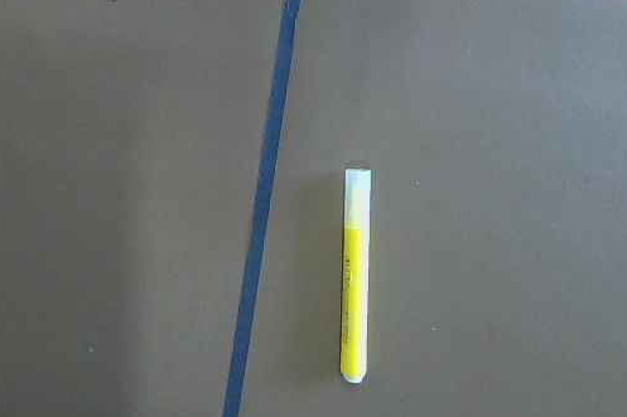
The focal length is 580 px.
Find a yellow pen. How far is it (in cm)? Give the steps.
Location: (357, 179)
Edges: (352, 382), (358, 169)
Size in pixels = √((358 − 352)² + (382 − 169)²) = 213 px
Real size ≈ 13.4 cm
Distance from the camera = focal length × real size / size in pixels = 580 × 13.4 / 213 = 36.5 cm
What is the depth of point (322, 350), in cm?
37.3
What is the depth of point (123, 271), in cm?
36.7
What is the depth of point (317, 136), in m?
0.37
